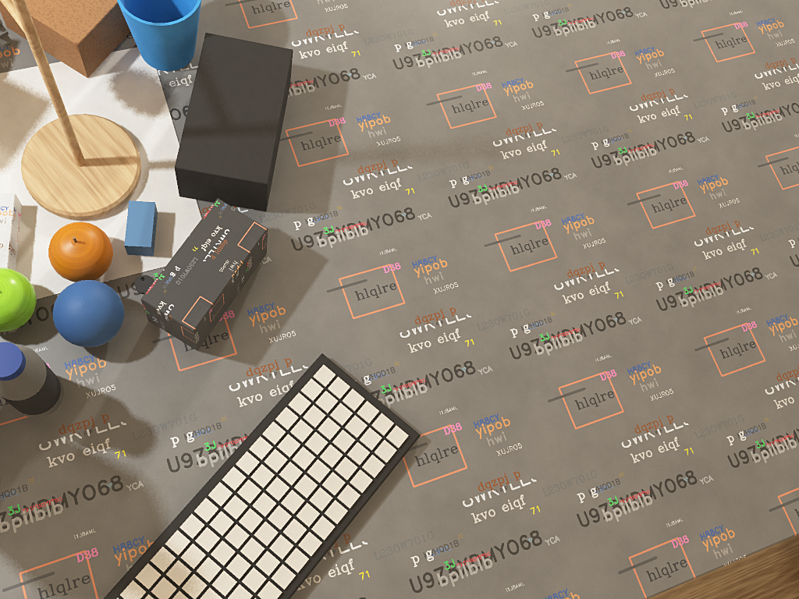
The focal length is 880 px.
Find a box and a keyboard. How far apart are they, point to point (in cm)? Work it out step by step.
Box: at (234, 122), depth ≈ 89.6 cm
Keyboard: at (277, 497), depth ≈ 83.4 cm
Offset across the image ≈ 37.3 cm
Depth offset = 89.6 - 83.4 = 6.2 cm
Straight-line distance = √(offset across the image² + depth offset²) = √(37.3² + 6.2²) = 37.8 cm
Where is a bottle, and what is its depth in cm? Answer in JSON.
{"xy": [28, 381], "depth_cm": 74.8}
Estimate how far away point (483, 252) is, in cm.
97.1
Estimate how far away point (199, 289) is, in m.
0.83
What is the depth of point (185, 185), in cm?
90.4
